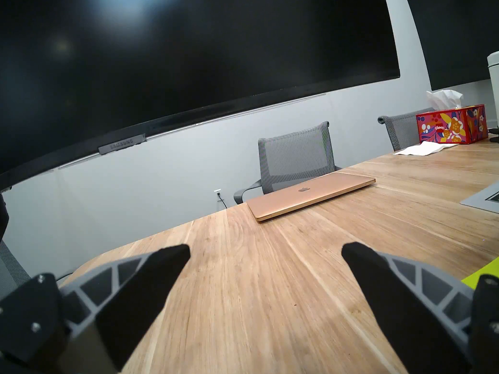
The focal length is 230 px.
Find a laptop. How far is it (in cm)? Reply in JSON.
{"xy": [301, 200], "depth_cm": 54.7}
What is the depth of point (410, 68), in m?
2.801
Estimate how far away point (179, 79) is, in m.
0.230
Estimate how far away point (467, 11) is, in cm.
78.2
